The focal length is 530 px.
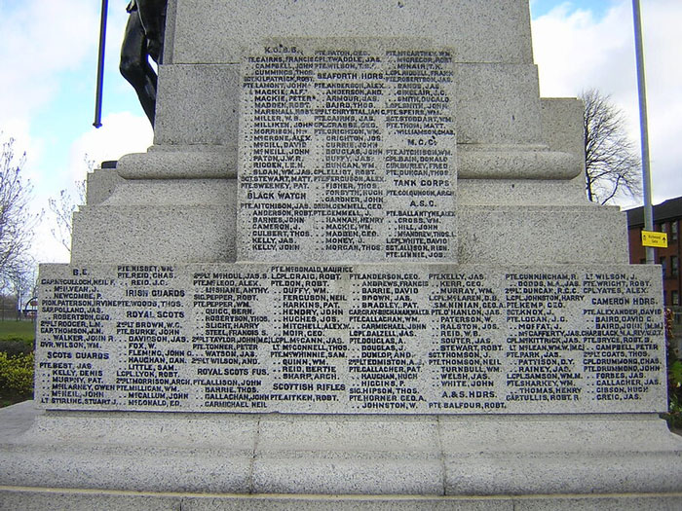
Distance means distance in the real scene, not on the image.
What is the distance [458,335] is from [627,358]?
1444 millimetres

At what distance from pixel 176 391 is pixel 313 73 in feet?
10.1

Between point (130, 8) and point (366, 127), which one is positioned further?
point (130, 8)

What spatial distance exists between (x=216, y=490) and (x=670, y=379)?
7649 millimetres

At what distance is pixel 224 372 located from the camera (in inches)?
174

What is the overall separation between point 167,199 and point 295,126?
1429 millimetres

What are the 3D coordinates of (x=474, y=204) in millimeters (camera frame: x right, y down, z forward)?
(1254, -474, 4961)

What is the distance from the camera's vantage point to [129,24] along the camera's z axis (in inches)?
267

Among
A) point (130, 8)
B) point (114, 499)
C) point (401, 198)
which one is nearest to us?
point (114, 499)

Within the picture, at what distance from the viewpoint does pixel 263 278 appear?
4.49 meters

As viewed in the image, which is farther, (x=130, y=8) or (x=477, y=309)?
(x=130, y=8)

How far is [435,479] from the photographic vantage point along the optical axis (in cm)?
396

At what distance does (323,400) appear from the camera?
173 inches

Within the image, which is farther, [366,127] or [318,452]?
[366,127]

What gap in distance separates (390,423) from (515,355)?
119 centimetres

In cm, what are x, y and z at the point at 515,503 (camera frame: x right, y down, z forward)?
(128, 181, 387)

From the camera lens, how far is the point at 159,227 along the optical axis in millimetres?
4855

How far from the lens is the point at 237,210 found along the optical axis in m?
4.82

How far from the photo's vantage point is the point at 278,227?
4762 millimetres

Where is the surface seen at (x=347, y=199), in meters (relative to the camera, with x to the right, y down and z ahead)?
(0.06, -0.51, 4.77)

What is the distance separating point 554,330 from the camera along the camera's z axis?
4465 millimetres

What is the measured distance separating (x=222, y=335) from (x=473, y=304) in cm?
214

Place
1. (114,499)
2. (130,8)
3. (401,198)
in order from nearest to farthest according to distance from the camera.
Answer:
(114,499)
(401,198)
(130,8)
